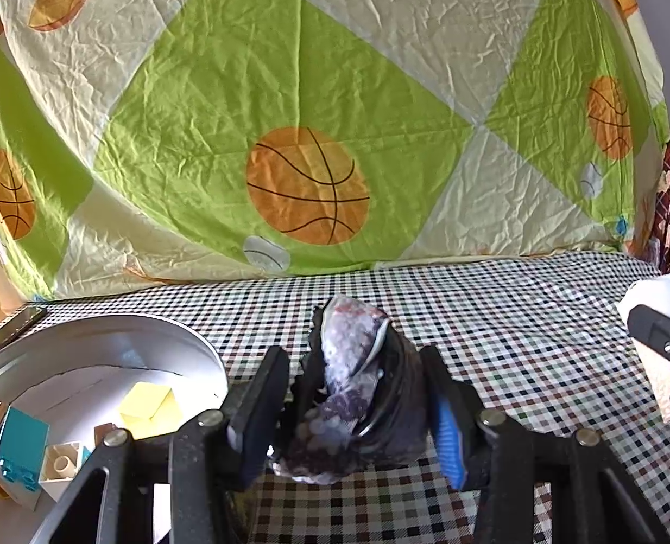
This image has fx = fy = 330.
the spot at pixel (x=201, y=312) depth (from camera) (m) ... 0.39
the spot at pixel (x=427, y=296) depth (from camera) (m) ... 0.39
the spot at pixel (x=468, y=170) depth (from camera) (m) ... 0.42
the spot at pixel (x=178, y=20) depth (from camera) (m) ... 0.30
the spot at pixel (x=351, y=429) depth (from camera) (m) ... 0.09
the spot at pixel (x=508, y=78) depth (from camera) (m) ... 0.37
